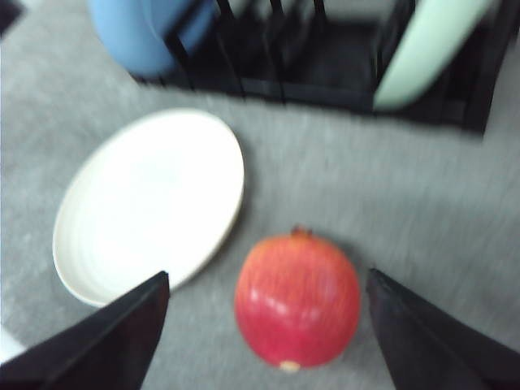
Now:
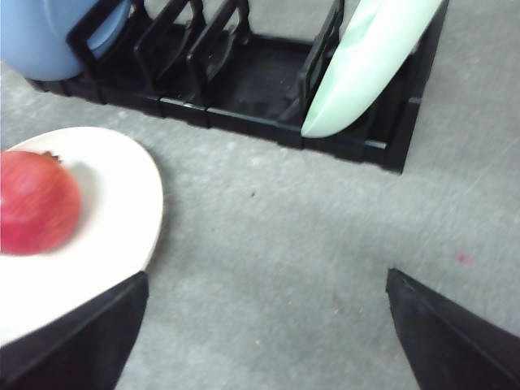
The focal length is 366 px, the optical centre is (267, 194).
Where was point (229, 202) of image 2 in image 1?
[304, 171]
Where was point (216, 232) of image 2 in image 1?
[292, 199]
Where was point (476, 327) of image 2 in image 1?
on the gripper
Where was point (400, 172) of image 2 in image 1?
[481, 132]
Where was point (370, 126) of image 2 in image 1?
[447, 88]
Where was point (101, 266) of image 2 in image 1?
[194, 228]
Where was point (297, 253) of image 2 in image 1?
[370, 217]
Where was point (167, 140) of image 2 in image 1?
[248, 118]
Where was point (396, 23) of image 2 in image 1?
out of view
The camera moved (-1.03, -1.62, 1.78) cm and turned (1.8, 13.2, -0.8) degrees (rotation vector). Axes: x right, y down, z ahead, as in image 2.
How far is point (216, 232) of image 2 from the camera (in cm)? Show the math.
In image 1: (292, 199)
Lens distortion: small
Without the rotation = (292, 199) rotated by (-1.8, -13.2, 0.8) degrees = (207, 210)
Disparity in y = 210 - 232 = -22 px
Pixels from centre = 210 - 194 = 16 px
Depth = (focal length × move down - pixels from centre × move ahead) / disparity = (366 × (-1.62) - 16 × 1.78) / (-22) = (-592.92 - 28.48) / (-22) = -621.4 / (-22) = 28.2 cm
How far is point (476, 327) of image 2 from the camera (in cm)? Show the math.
In image 1: it moves with the camera, so can't triangulate
Depth ≈ 8.7 cm
